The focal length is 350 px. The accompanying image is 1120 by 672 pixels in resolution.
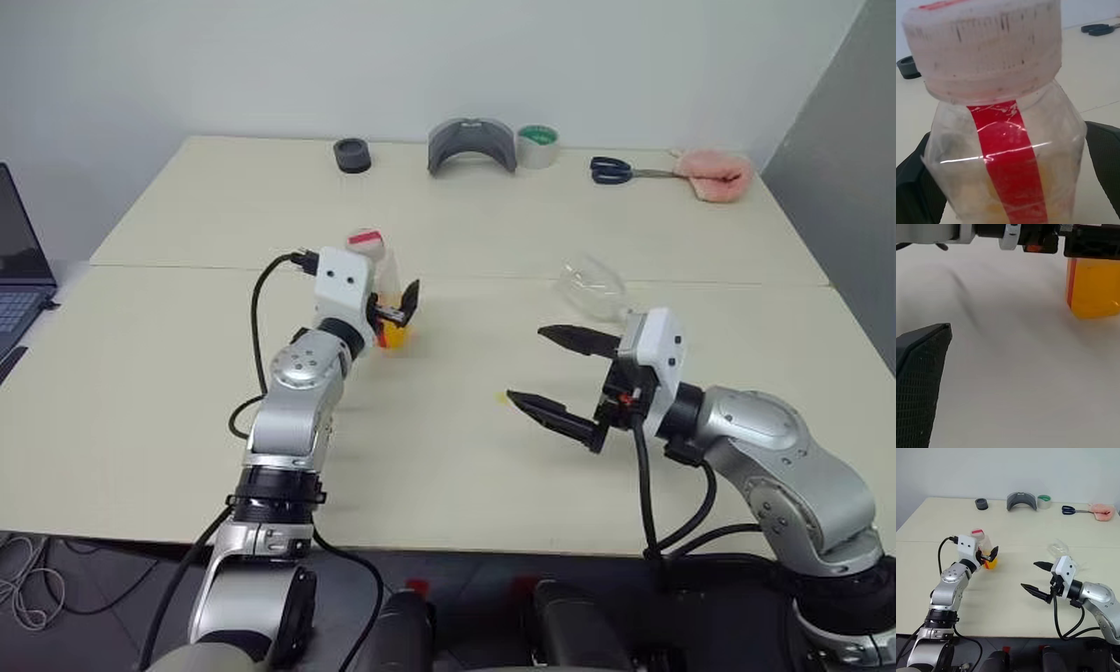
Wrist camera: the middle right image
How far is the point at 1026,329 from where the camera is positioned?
0.334 metres

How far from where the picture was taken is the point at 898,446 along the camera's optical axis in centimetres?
7.1

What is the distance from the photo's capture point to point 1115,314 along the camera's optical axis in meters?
0.343

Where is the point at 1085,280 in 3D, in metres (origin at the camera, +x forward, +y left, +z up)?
(0.307, -0.070, 0.049)

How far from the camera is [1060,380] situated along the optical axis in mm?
286

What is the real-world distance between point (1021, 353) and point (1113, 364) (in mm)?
80

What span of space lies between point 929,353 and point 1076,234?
199mm

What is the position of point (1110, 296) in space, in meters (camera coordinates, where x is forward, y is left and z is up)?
(0.325, -0.098, 0.037)

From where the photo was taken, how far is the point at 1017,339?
1.066 feet

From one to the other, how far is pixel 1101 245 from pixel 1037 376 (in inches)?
4.63

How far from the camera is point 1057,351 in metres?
0.312

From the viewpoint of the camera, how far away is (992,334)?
1.080 ft

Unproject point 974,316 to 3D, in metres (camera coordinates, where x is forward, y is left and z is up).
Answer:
(0.349, 0.033, 0.019)

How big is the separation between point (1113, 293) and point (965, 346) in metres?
0.145

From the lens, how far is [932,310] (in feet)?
1.169

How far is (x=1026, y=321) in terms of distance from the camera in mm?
342
